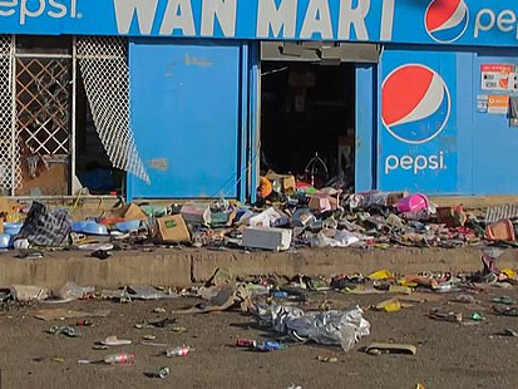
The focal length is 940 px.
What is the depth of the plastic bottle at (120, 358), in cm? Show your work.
Edge pixels: (102, 360), (134, 356)
Real size ≈ 22.1 cm
Apparent size = √((134 − 102)² + (360 − 356)²) = 32 px
Distance from the camera = focal length × real size / apparent size = 940 × 22.1 / 32 = 649.2 cm
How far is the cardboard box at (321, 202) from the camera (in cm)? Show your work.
Edge pixels: (309, 203), (337, 203)
Real size ≈ 37.4 cm
Apparent size = 337 − 309 = 28 px
Distance from the camera = focal length × real size / apparent size = 940 × 37.4 / 28 = 1255.6 cm
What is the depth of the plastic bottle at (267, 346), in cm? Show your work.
Edge pixels: (253, 346), (283, 346)
Real size ≈ 22.1 cm
Apparent size = 283 − 253 = 30 px
Distance from the camera = focal length × real size / apparent size = 940 × 22.1 / 30 = 692.5 cm
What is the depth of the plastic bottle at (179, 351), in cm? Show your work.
Edge pixels: (165, 352), (191, 350)
Real size ≈ 18.8 cm
Apparent size = √((191 − 165)² + (352 − 350)²) = 26 px
Distance from the camera = focal length × real size / apparent size = 940 × 18.8 / 26 = 679.7 cm
